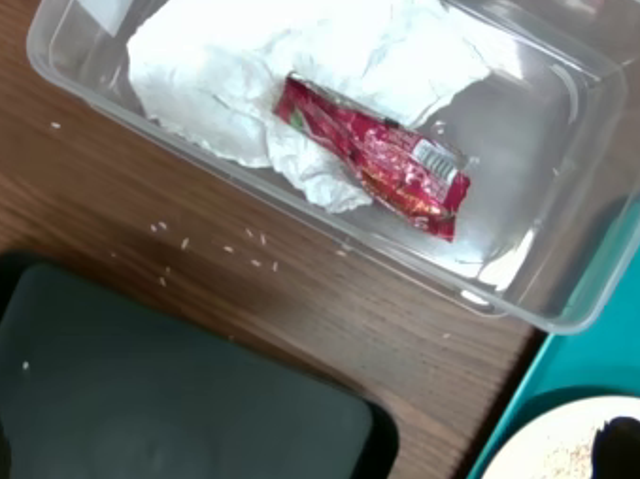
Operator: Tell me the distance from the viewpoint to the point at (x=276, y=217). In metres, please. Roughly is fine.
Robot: 0.40
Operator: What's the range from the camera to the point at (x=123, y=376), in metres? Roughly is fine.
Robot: 0.40
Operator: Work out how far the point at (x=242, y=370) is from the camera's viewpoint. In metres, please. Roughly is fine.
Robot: 0.40
